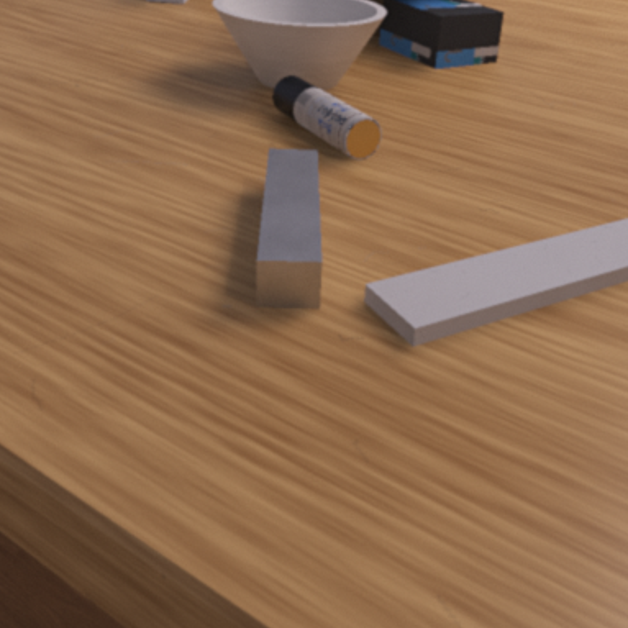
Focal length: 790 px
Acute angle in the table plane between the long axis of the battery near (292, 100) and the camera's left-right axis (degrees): 60 degrees
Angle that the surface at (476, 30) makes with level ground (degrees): 90 degrees
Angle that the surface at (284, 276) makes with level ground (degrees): 90 degrees
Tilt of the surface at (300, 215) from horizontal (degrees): 0 degrees
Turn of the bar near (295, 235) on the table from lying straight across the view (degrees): 89 degrees
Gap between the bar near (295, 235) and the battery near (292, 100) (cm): 2.9 cm
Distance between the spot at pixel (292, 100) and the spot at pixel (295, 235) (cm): 13.7 cm
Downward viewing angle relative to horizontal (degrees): 33 degrees
